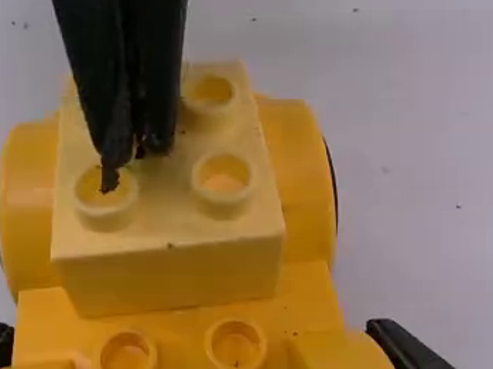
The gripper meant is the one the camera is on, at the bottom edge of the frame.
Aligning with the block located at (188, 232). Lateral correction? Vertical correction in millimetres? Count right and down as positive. -1, -27
